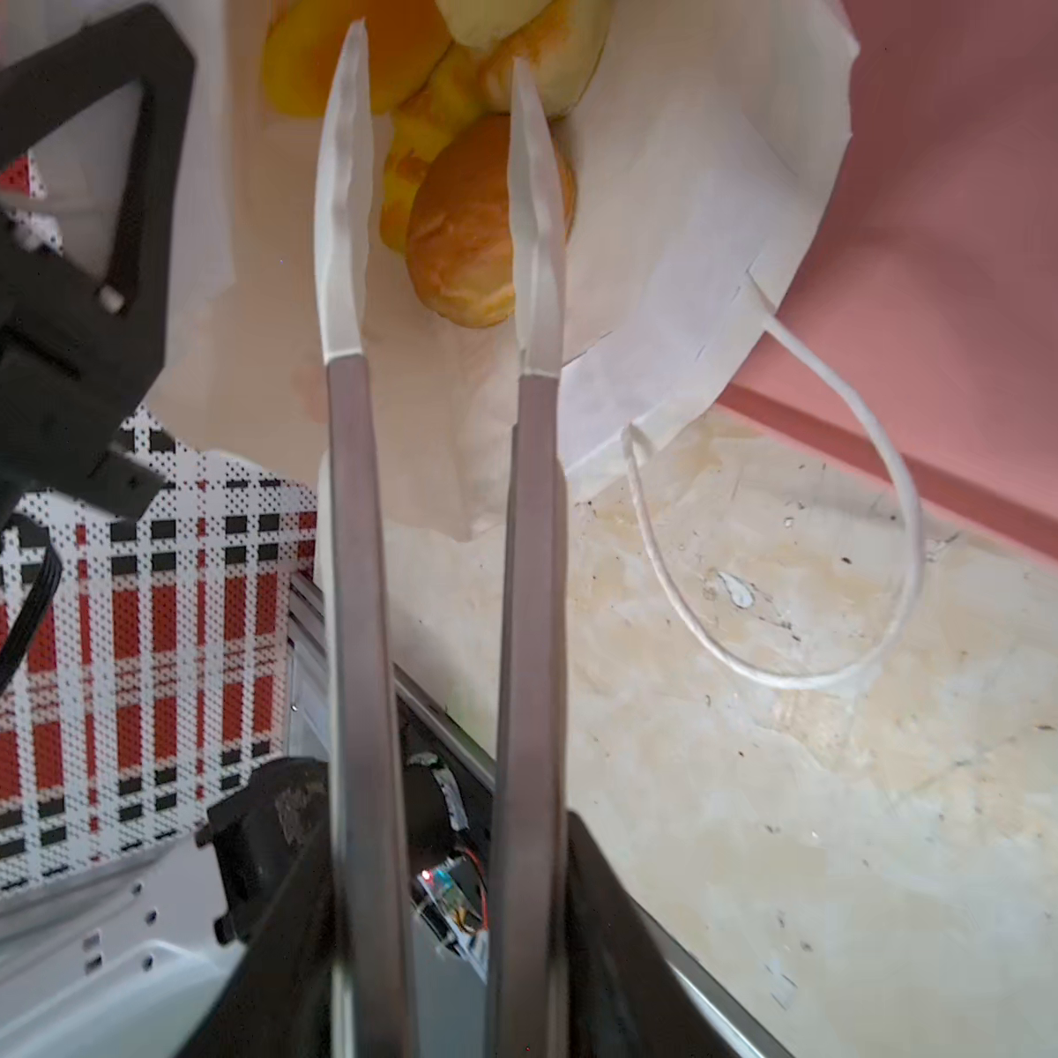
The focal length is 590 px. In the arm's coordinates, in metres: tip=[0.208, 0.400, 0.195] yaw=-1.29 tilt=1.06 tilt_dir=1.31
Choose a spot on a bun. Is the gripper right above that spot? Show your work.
Bun: pixel (451, 292)
Going straight down, the gripper lands at: (894, 681)
Offset right in the picture ≈ -0.139 m
Offset up in the picture ≈ 0.144 m
Picture right, in the arm's axes = (cos(yaw), sin(yaw)) = (cos(-1.29), sin(-1.29)) = (0.277, -0.961)
Picture up, in the arm's axes = (-sin(yaw), cos(yaw)) = (0.961, 0.277)
Move = offset right × picture right + offset up × picture up = -0.139 × (0.277, -0.961) + 0.144 × (0.961, 0.277) = (0.100, 0.173) m
New position = tip + move = (0.208, 0.400) + (0.100, 0.173) = (0.308, 0.573) m
Length of the move = √(0.100² + 0.173²) = 0.200 m
Lined up (within 0.02 m)? 0.200 ≥ 0.02, so no
